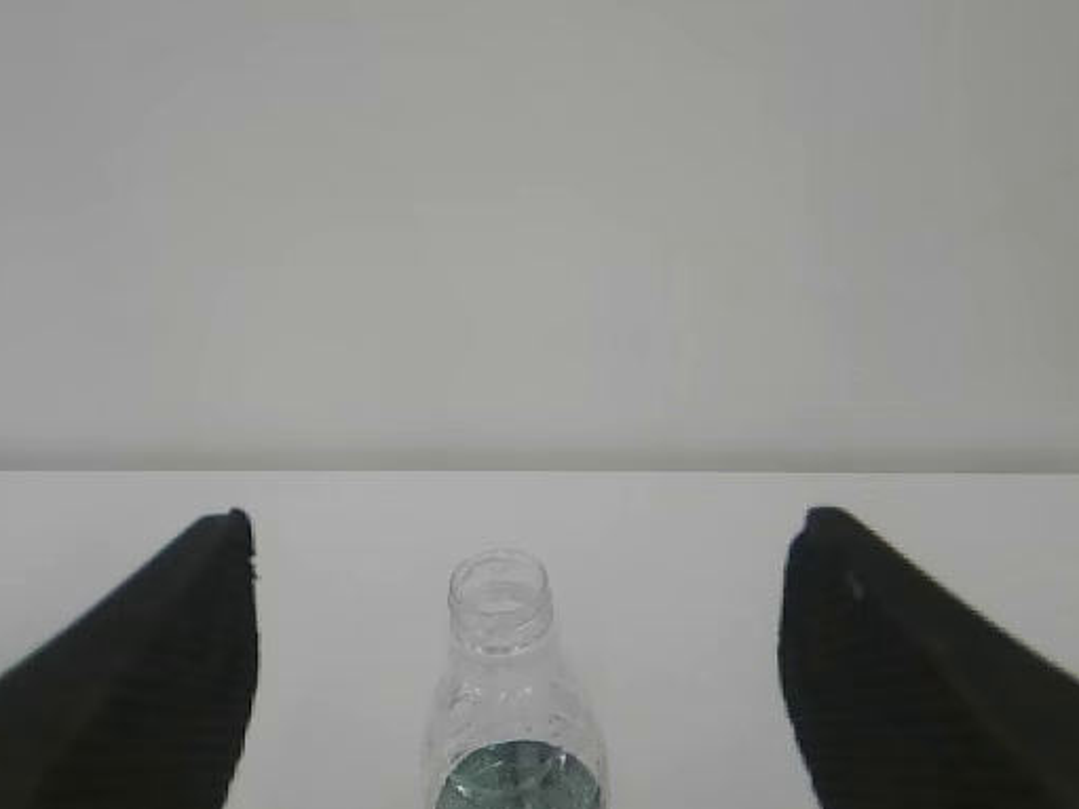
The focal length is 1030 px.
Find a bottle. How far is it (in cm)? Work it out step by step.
Position in the image: (512, 738)
Edges: (431, 711), (590, 711)
Size in pixels = 590 - 431 = 159 px
Physical size: about 4.9 cm
Distance = focal length * physical size / size in pixels = 1030 * 4.9 / 159 = 31.7 cm
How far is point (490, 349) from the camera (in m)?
0.618
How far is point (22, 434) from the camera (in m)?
0.668
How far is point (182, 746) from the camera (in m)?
0.097
